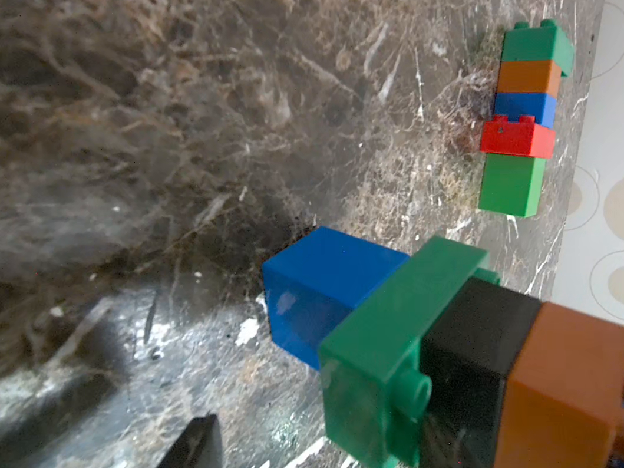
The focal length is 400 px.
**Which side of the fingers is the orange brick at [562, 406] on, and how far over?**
Right 4.8 centimeters.

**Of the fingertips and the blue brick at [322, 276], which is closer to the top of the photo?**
The blue brick at [322, 276].

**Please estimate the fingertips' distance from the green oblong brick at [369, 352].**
~2.4 centimeters.

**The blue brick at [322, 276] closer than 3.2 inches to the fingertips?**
Yes.

